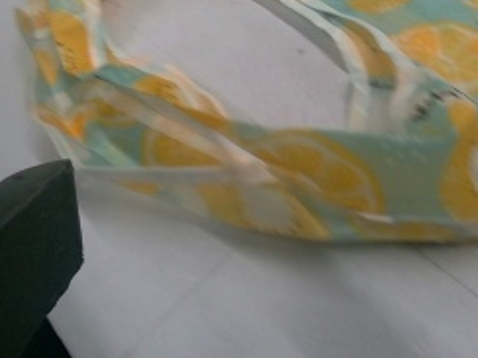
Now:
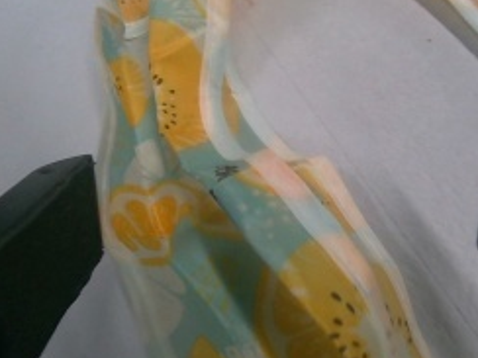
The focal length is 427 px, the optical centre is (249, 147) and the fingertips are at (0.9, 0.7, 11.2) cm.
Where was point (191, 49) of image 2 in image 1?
[78, 25]
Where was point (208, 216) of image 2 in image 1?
[105, 111]
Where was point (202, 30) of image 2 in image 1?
[83, 13]
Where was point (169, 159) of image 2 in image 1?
[75, 95]
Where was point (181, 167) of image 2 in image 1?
[83, 94]
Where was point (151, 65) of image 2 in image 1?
[54, 39]
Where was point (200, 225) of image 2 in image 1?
[100, 119]
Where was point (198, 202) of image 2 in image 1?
[96, 105]
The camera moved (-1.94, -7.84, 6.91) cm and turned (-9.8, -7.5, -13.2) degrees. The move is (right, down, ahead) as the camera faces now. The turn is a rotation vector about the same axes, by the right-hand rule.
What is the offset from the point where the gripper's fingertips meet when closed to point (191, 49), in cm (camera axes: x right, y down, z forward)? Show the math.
Same point in image 1: (78, 25)
Lens distortion: small
With the camera's turn undone = (78, 25) rotated by (9.8, 7.5, 13.2) degrees = (171, -83)
Shift in y = -83 - 49 = -132 px
Pixels from centre = -83 - 147 = -230 px
Depth = (focal length * move down - pixels from centre * move ahead) / shift = (427 * (-7.84) - (-230) * 6.91) / (-132) = (-3347.68 - (-1589.3)) / (-132) = -1758.38 / (-132) = 13.3 cm
Right of the camera = (x - centre x) * depth / focal length = (191 - 249) * 13.3 / 427 = -1.8 cm
Down from the camera = (y - centre y) * depth / focal length = (49 - 147) * 13.3 / 427 = -3.1 cm
From the fingertips = (right, down, depth) - fingertips = (-1.8, -3.1, 13.3) - (0.9, 0.7, 11.2) = (-2.7, -3.8, 2.1) cm
Between the fingers? no
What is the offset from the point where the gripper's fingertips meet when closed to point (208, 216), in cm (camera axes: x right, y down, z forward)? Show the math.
Same point in image 1: (105, 111)
Lens distortion: small
With the camera's turn undone = (105, 111) rotated by (9.8, 7.5, 13.2) degrees = (181, 13)
Shift in y = 13 - 216 = -203 px
Pixels from centre = 13 - 147 = -134 px
Depth = (focal length * move down - pixels from centre * move ahead) / shift = (427 * (-7.84) - (-134) * 6.91) / (-203) = (-3347.68 - (-925.94)) / (-203) = -2421.74 / (-203) = 11.9 cm
Right of the camera = (x - centre x) * depth / focal length = (208 - 249) * 11.9 / 427 = -1.1 cm
Down from the camera = (y - centre y) * depth / focal length = (216 - 147) * 11.9 / 427 = 1.9 cm
From the fingertips = (right, down, depth) - fingertips = (-1.1, 1.9, 11.9) - (0.9, 0.7, 11.2) = (-2.0, 1.2, 0.7) cm
Between the fingers? maybe
